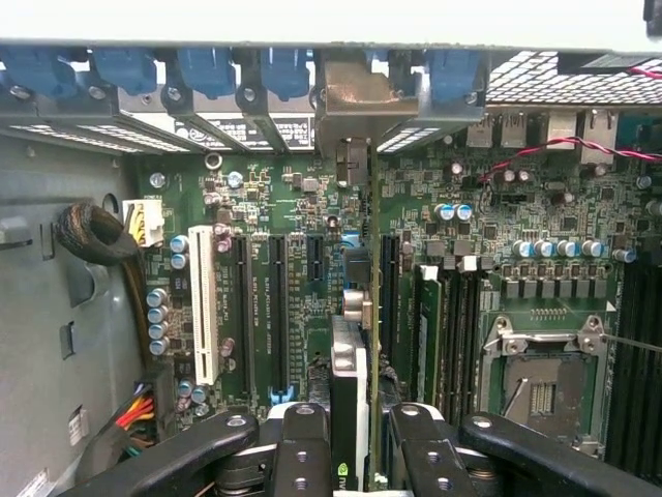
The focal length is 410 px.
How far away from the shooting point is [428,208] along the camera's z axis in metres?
0.23

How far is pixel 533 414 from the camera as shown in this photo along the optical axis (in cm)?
24.4

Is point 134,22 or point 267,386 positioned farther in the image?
point 267,386

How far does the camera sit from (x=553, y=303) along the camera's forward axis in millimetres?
236

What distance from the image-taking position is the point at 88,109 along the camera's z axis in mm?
110

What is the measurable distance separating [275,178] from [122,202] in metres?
0.08

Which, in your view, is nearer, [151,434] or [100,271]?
[100,271]

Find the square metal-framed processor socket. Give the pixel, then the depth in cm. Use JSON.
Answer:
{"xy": [543, 384], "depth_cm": 24.2}

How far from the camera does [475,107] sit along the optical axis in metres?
0.11

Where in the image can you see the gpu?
[350,362]

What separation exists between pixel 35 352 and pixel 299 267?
0.12 metres

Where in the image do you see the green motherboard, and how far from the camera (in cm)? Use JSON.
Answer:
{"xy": [299, 197], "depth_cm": 22.3}

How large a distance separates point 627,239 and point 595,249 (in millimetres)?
27

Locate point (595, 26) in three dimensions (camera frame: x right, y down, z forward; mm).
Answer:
(47, -40, 72)

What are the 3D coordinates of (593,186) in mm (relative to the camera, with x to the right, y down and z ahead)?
(149, -37, 228)

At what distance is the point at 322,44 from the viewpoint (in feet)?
0.23

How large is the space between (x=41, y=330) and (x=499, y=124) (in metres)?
0.23

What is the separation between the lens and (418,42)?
2.80 inches

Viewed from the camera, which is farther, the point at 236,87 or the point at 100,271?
the point at 100,271

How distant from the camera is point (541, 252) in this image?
0.729 feet
